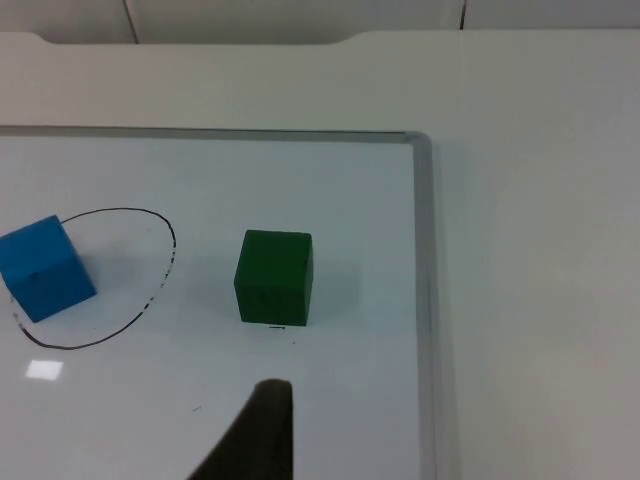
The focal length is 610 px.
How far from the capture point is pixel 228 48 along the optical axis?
2.310 feet

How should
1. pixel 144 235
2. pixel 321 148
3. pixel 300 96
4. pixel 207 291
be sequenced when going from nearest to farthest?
pixel 207 291 → pixel 144 235 → pixel 321 148 → pixel 300 96

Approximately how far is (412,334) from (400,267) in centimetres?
6.2

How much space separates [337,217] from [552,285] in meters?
0.178

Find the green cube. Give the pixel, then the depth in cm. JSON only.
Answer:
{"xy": [275, 277], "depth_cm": 41.2}

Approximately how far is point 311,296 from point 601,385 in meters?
0.208

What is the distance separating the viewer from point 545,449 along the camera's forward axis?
381 mm

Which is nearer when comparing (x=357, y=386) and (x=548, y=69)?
(x=357, y=386)

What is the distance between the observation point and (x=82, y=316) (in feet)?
1.518

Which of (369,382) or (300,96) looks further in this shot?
(300,96)

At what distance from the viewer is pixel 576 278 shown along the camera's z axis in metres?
0.465

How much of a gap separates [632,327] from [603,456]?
10.5 centimetres

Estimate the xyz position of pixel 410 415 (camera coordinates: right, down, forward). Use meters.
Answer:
(0.059, 0.103, 0.396)

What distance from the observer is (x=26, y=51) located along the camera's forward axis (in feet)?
2.368

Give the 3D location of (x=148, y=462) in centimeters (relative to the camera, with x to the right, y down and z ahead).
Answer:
(-10.7, 12.9, 38.6)

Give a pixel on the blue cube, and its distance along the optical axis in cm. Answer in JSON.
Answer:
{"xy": [41, 266], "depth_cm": 42.9}

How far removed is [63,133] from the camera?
0.611 meters

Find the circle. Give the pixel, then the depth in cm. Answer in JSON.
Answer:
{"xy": [150, 301], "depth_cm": 46.9}

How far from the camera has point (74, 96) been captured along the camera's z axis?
65.5 centimetres

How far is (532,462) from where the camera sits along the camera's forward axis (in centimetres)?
37.6
